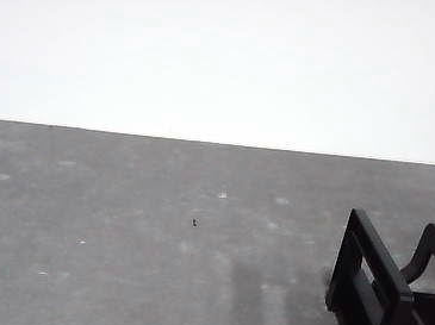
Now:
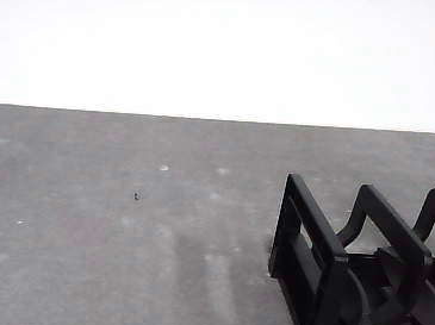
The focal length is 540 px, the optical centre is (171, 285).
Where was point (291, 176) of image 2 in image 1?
[354, 210]
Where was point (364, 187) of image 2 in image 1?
[430, 225]
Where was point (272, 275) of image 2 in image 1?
[329, 309]
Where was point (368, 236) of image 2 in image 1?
[433, 275]
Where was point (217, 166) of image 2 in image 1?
[275, 195]
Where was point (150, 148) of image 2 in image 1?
[210, 175]
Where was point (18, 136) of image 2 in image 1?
[83, 158]
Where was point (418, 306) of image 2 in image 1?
out of view
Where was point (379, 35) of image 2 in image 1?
out of view
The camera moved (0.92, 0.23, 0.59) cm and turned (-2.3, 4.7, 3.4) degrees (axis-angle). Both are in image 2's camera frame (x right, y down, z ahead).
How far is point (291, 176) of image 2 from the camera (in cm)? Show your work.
In image 1: (354, 210)
Lens distortion: small
With the camera's turn undone = (354, 210) rotated by (2.3, -4.7, -3.4) degrees = (302, 181)
Disparity in x = 302 - 291 = 11 px
Pixels from centre = 302 - 171 = 131 px
Depth = (focal length * move right - pixels from centre * move ahead) / disparity = (540 * 0.92 - 131 * 0.59) / 11 = (496.8 - 77.29) / 11 = 419.51 / 11 = 38.1 cm
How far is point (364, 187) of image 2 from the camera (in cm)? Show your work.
In image 1: (430, 225)
Lens distortion: small
With the camera's turn undone = (430, 225) rotated by (2.3, -4.7, -3.4) degrees = (374, 192)
Disparity in x = 374 - 364 = 10 px
Pixels from centre = 374 - 171 = 203 px
Depth = (focal length * move right - pixels from centre * move ahead) / disparity = (540 * 0.92 - 203 * 0.59) / 10 = (496.8 - 119.77) / 10 = 377.03 / 10 = 37.7 cm
